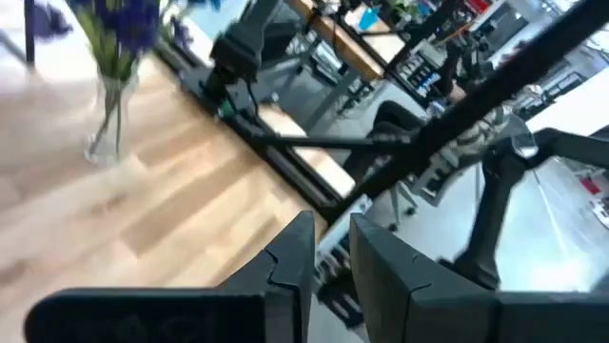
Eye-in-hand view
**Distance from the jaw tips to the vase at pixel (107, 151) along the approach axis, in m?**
Something like 0.328 m.

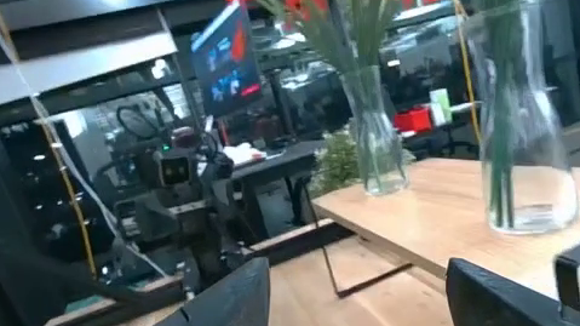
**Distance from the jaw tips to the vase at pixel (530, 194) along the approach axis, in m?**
Something like 0.146 m.

